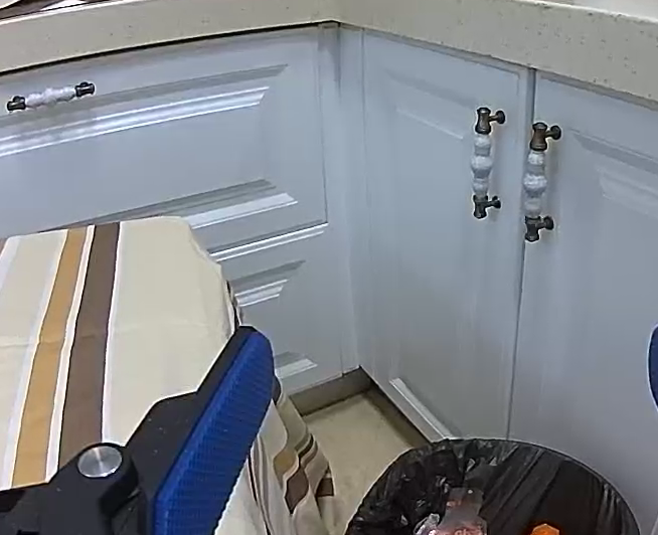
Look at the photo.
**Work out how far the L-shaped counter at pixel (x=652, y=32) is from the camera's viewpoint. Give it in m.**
Approx. 0.364 m

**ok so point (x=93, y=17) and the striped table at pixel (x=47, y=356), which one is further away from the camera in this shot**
Point (x=93, y=17)

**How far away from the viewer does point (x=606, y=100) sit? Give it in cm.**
Approx. 46.0 cm

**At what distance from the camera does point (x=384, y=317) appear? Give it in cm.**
Approx. 98.9 cm

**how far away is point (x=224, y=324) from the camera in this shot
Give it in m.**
Approx. 0.499 m

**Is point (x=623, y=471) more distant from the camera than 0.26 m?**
Yes

